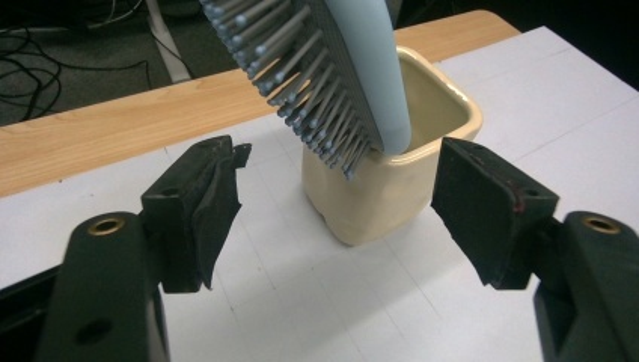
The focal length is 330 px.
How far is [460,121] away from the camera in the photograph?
0.192 m

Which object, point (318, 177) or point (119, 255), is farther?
point (318, 177)

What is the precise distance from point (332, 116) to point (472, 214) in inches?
2.00

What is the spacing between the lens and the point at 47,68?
1257 mm

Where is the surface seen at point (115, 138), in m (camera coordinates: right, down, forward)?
(-0.191, -0.040, 0.303)

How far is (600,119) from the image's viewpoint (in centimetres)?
36.2

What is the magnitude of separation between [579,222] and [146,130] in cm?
33.3

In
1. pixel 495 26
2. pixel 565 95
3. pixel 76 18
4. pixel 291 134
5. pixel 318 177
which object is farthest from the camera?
pixel 76 18

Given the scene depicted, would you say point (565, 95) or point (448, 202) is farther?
point (565, 95)

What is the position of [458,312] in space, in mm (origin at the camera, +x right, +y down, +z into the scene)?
(97, 92, 228)

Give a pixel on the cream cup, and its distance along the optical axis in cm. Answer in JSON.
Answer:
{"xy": [392, 187], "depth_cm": 17.3}

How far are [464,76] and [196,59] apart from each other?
1.278 metres

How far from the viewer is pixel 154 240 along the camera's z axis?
0.238 ft

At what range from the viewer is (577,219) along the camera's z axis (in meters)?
0.072

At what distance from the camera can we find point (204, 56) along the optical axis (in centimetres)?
140.0

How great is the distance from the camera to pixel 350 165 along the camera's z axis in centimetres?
13.5

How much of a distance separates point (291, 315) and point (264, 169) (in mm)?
120

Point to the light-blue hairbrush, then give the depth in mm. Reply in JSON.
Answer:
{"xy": [354, 68], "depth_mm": 91}

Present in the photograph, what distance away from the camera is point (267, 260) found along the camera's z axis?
235 mm
